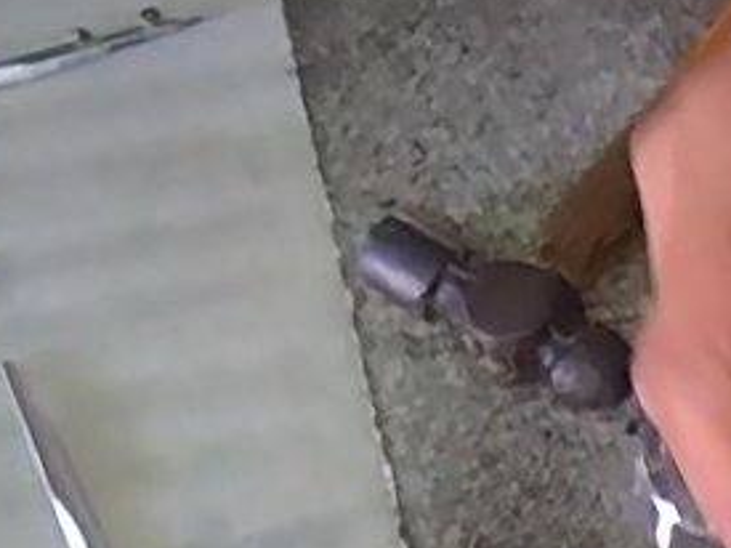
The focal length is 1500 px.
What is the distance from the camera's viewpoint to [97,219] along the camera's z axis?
0.430m

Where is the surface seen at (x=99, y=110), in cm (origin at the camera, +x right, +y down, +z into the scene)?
(-7.7, -4.8, 45.0)

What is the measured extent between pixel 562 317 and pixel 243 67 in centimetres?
17.9

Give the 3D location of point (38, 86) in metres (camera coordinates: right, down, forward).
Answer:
(-0.096, -0.056, 0.456)

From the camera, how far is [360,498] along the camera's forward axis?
1.222 ft

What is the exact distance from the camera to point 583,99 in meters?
0.360

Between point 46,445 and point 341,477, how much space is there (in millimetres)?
77

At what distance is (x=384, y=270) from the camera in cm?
32.5

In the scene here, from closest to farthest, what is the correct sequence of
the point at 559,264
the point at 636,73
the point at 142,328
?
1. the point at 559,264
2. the point at 636,73
3. the point at 142,328

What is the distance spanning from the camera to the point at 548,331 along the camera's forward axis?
1.001ft

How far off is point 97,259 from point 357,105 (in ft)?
0.322

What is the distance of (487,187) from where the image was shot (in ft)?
1.146

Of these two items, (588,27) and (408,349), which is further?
(588,27)

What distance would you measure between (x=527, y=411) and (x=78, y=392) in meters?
0.138

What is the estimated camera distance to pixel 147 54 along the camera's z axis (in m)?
0.457

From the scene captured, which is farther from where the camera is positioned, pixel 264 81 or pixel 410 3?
pixel 264 81

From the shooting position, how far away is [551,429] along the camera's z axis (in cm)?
31.5

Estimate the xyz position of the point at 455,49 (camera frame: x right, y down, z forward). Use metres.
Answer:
(0.023, -0.056, 0.373)

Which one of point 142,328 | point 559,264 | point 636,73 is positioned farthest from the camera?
point 142,328

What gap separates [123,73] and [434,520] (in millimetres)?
204

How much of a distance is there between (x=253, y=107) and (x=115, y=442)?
0.358ft

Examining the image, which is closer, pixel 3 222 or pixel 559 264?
pixel 559 264

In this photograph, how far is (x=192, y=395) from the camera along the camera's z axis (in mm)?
396
